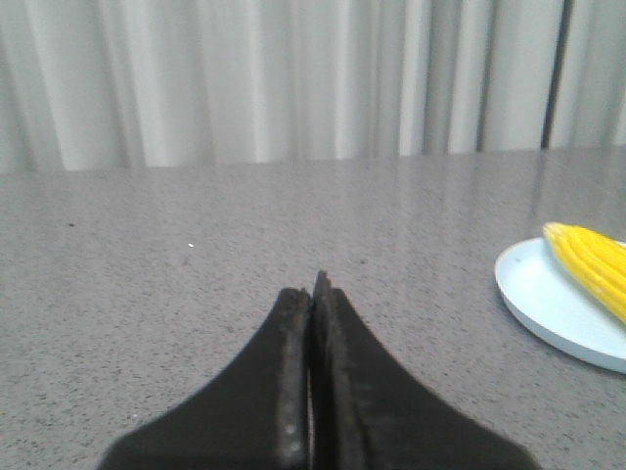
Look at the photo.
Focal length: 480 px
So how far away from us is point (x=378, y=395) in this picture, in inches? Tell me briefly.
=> Point (x=378, y=395) is at a depth of 2.9 inches.
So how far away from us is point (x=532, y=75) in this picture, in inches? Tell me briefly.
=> Point (x=532, y=75) is at a depth of 30.3 inches.
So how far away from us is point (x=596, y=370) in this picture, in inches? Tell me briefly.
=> Point (x=596, y=370) is at a depth of 13.5 inches.
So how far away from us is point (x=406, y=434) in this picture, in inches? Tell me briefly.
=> Point (x=406, y=434) is at a depth of 2.5 inches.
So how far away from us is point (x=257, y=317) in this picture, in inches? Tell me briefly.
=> Point (x=257, y=317) is at a depth of 16.0 inches.
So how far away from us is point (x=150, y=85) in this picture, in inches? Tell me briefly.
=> Point (x=150, y=85) is at a depth of 28.2 inches.
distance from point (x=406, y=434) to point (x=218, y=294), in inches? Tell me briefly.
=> Straight-line distance, point (x=406, y=434) to point (x=218, y=294): 15.4 inches.
